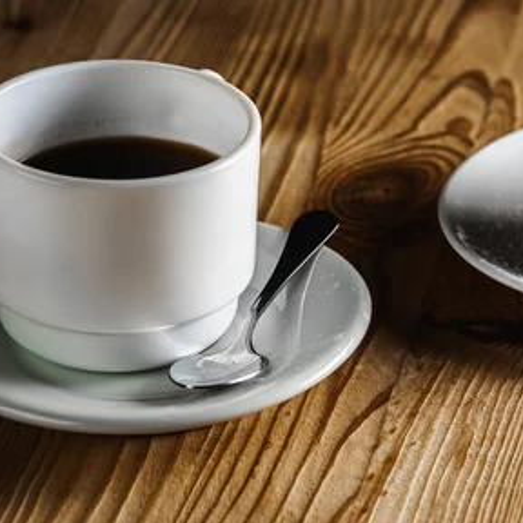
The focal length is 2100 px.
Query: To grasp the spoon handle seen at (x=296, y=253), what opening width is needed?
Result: about 0.9 cm
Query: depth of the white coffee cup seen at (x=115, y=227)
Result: about 55.2 cm
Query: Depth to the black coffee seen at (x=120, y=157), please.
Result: about 59.6 cm
